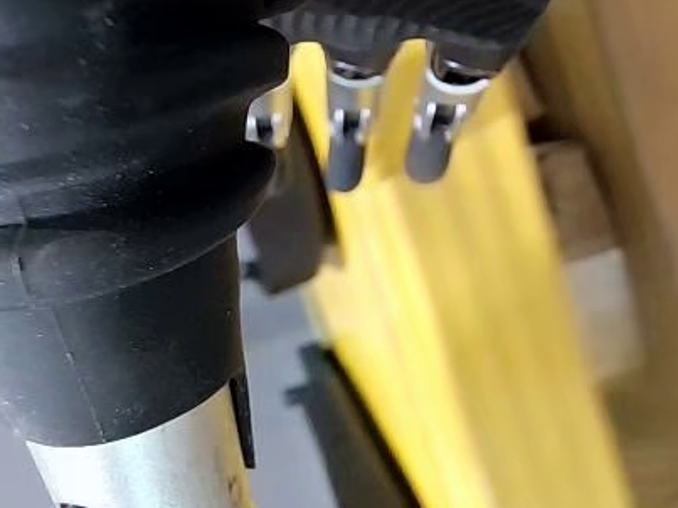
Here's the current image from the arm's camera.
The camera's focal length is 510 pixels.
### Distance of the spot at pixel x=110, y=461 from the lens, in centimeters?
8.0 centimeters

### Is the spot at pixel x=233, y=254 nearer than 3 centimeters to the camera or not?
No

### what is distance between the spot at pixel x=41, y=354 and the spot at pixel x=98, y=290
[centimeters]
1.5 centimeters

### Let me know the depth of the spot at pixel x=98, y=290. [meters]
0.062 meters

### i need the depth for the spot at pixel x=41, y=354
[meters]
0.067 meters

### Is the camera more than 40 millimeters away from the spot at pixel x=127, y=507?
Yes

